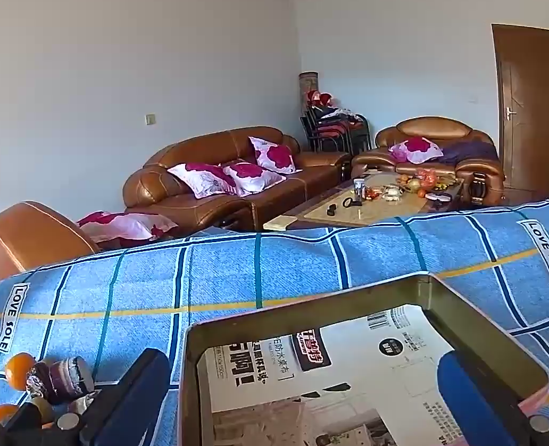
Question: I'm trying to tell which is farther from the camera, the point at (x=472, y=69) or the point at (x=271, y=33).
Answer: point at (x=271, y=33)

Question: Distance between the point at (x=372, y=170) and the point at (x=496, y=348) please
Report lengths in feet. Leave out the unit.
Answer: 10.5

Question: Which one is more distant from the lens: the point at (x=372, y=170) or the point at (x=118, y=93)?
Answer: point at (x=372, y=170)

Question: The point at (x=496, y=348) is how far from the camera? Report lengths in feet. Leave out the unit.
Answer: 0.6

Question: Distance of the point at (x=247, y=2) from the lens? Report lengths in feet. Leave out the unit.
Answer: 11.0

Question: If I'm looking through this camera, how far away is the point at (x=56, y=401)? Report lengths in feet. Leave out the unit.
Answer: 0.7

